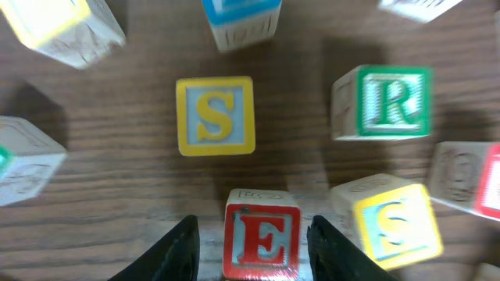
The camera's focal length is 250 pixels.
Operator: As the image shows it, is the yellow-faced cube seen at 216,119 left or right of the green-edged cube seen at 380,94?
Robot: Left.
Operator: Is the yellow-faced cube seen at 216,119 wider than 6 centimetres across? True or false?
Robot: False.
